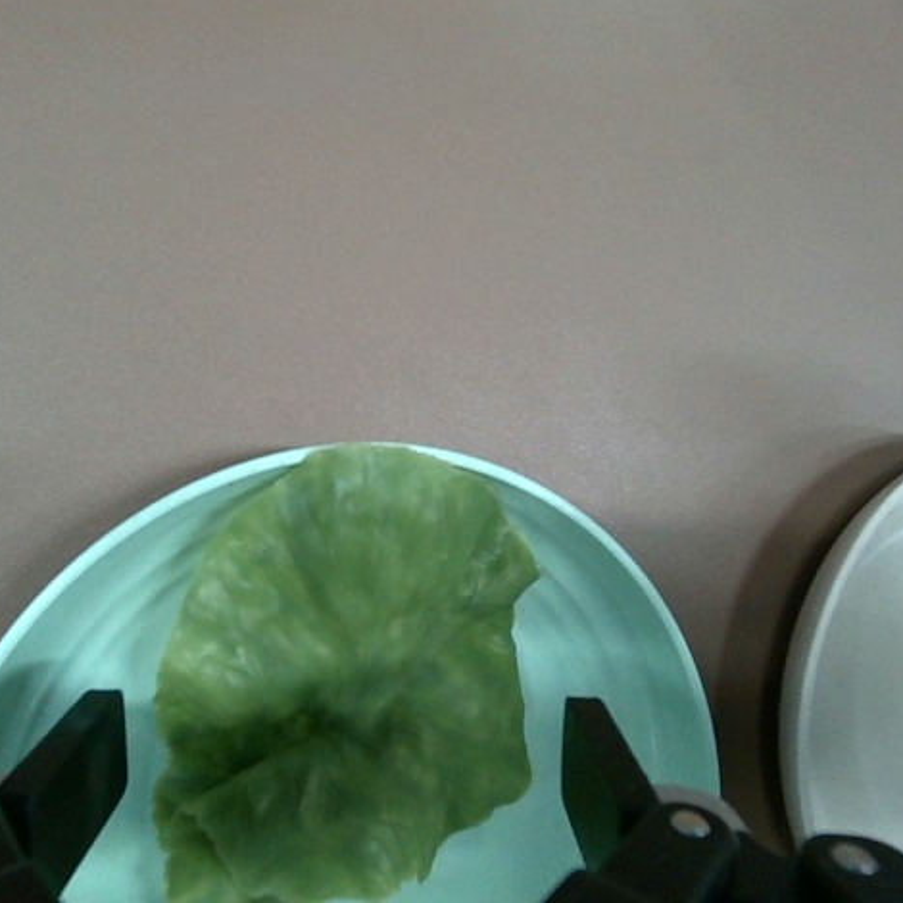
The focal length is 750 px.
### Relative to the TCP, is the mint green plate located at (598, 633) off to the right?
Yes.

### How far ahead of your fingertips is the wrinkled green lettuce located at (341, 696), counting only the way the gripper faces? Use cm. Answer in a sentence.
Along the tool axis, the wrinkled green lettuce located at (341, 696) sits beyond the tool tip by 1.7 cm.

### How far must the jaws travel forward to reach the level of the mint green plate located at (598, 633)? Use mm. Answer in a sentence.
To be level with the mint green plate located at (598, 633), the gripper must still advance 46 mm.

